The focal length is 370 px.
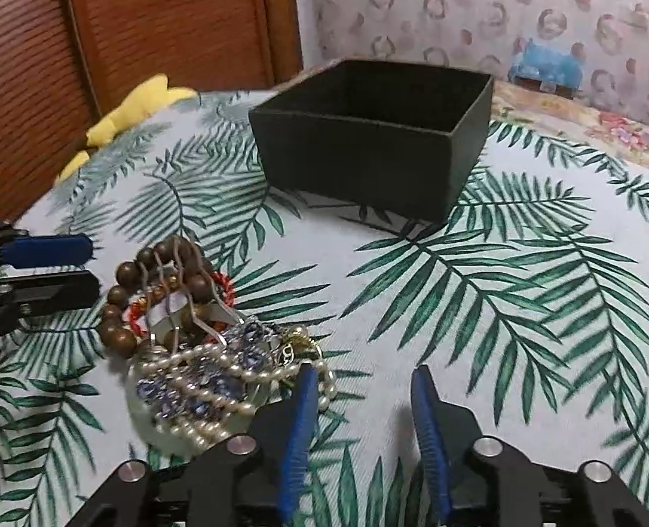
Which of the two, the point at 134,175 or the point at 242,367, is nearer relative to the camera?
the point at 242,367

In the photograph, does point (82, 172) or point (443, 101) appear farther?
point (82, 172)

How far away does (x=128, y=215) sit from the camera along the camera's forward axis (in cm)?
26.1

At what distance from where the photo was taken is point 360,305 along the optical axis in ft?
0.549

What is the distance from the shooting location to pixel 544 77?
1.437 m

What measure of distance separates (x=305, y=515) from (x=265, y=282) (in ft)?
0.374

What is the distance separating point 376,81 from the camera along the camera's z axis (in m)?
0.278

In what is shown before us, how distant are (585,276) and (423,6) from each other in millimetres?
2072

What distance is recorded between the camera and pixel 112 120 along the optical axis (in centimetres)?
62.2

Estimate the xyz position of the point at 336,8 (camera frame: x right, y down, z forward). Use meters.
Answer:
(0.025, -1.564, 1.862)

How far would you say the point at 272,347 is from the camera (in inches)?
5.52

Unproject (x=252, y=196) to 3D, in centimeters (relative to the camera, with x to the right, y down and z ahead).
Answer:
(-5.0, -4.6, 24.6)

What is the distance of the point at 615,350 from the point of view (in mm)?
125

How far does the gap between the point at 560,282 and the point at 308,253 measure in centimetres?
13.3

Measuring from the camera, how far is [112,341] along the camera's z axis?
5.70 inches

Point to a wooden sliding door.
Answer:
(68, 3)

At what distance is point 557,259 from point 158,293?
8.54 inches

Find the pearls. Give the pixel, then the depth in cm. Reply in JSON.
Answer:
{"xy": [211, 379], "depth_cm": 13.1}
